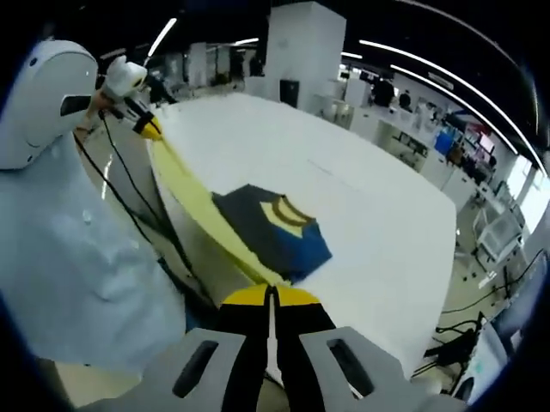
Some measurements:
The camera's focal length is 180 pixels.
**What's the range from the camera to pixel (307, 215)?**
About 50.6 centimeters.

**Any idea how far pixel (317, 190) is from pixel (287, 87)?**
About 261.3 centimeters.

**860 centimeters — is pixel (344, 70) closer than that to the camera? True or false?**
True.

